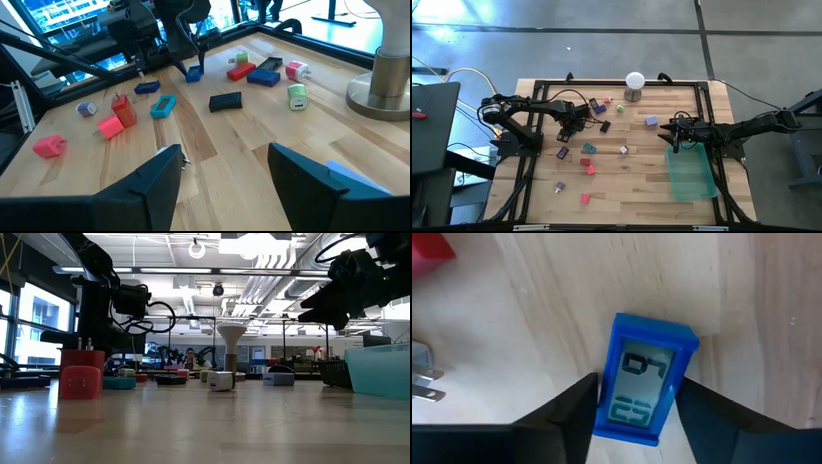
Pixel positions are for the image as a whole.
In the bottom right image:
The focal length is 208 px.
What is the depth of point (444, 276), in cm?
8.0
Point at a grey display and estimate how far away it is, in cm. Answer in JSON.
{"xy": [646, 380], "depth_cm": 8.6}
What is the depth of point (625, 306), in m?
0.08
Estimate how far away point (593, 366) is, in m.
0.10
